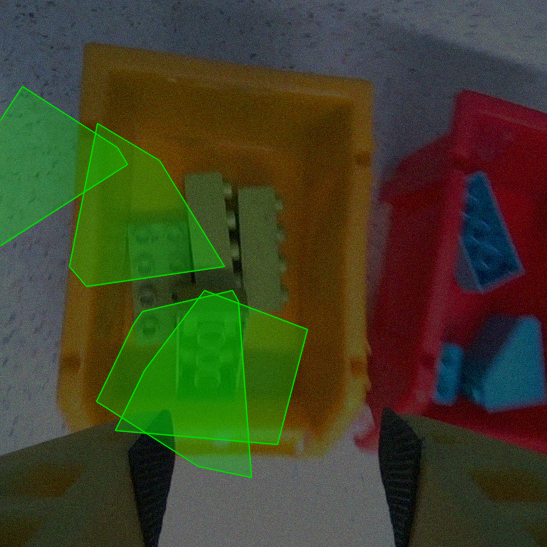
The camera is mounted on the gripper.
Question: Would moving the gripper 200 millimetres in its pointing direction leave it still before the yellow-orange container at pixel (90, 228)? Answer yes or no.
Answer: no

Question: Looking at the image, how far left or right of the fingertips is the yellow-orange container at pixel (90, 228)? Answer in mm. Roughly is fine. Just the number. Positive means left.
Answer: 72

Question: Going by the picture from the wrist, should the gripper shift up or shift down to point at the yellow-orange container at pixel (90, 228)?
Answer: up

